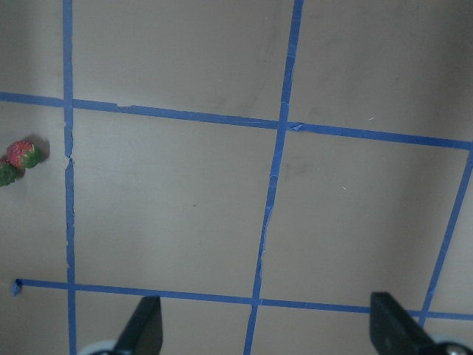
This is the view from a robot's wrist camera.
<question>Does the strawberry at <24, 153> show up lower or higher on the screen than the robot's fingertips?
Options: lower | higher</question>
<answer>higher</answer>
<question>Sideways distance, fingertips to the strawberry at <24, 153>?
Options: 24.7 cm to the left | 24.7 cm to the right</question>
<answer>24.7 cm to the left</answer>
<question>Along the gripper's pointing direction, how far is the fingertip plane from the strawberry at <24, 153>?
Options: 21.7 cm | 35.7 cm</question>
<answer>21.7 cm</answer>
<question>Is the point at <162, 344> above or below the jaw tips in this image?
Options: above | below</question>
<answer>below</answer>
